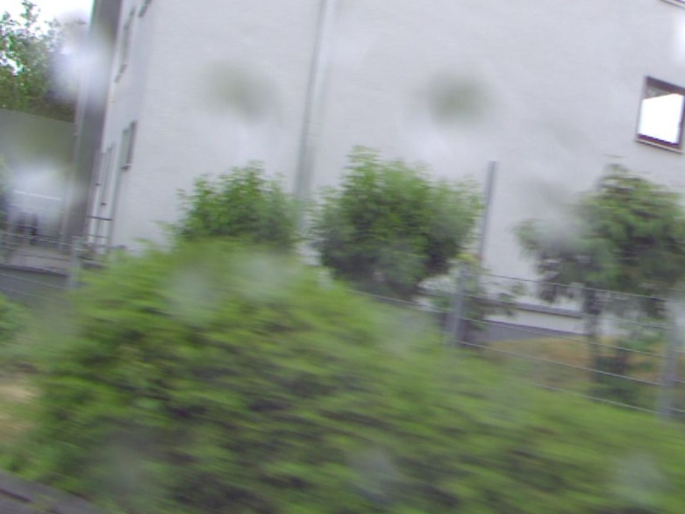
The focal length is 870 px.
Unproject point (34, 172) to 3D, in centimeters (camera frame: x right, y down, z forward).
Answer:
(-999, -267, 3098)

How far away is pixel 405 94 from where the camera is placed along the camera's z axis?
14.7 m

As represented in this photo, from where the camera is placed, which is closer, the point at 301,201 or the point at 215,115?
the point at 301,201

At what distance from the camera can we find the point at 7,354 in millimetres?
7217

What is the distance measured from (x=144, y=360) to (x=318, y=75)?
35.3 feet

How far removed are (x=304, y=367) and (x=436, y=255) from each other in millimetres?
6082

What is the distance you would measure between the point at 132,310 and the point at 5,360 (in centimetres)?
353

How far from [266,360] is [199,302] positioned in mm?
608

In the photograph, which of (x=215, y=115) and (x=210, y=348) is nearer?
(x=210, y=348)

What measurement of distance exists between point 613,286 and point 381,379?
422cm

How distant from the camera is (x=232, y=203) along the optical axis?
11814mm

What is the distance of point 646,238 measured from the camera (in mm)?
7412

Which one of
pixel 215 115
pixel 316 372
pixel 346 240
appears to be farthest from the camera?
pixel 215 115

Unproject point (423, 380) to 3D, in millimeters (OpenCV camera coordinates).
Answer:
(318, 460, 3350)

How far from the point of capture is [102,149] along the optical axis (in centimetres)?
2349

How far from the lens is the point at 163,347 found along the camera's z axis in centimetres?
395

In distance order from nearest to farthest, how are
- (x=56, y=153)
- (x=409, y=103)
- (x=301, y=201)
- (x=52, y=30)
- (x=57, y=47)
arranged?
1. (x=301, y=201)
2. (x=409, y=103)
3. (x=56, y=153)
4. (x=57, y=47)
5. (x=52, y=30)

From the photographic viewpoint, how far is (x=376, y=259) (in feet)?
31.4

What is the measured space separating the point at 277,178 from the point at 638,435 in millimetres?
8931

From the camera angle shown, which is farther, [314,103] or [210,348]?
[314,103]

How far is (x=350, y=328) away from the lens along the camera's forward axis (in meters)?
3.96

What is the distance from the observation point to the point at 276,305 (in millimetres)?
4164

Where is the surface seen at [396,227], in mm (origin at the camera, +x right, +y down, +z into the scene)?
(615, -312, 9507)
